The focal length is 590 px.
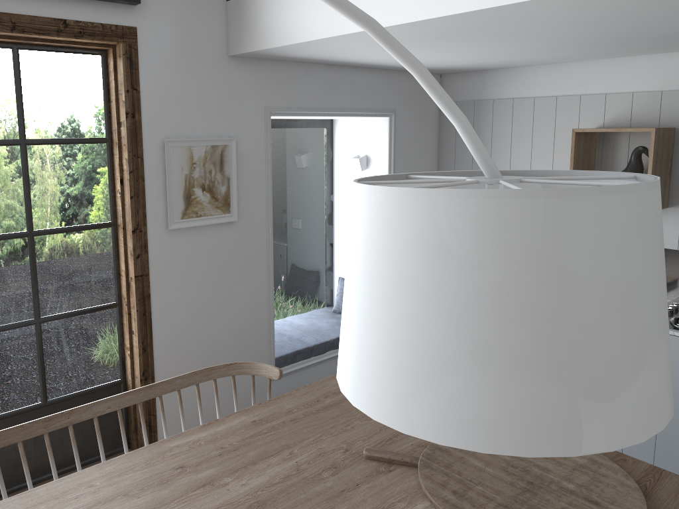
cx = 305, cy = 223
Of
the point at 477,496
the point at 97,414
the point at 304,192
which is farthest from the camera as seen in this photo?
the point at 304,192

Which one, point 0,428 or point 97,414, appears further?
point 0,428

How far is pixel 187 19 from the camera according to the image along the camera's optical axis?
3.03 meters

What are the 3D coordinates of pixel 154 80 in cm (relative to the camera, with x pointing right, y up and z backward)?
(-77, 72, -295)

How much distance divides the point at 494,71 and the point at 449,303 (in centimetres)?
381

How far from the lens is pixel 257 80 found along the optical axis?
3.36 metres

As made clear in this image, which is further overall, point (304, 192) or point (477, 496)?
point (304, 192)

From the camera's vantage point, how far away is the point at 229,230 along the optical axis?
11.0 ft

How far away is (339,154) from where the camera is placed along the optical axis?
14.9ft

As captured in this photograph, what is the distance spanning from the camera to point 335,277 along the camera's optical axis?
4.74m

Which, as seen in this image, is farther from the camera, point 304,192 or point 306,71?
point 304,192

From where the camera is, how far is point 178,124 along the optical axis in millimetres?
3065

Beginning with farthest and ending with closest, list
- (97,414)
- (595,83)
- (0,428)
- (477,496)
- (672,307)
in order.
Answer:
(595,83) > (672,307) > (0,428) > (97,414) > (477,496)

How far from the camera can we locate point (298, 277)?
453 cm

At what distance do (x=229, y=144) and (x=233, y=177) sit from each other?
183 millimetres

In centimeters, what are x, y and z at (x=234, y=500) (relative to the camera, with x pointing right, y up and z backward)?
(-19, -76, -160)

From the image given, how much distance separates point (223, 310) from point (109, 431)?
88cm

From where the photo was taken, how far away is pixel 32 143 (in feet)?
9.01

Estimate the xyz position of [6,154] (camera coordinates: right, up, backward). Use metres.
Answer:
(-1.37, 0.31, -2.68)

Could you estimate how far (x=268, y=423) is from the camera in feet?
6.62

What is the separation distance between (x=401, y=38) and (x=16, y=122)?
1.80m

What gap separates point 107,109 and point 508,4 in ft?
6.44

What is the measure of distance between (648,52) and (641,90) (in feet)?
0.81
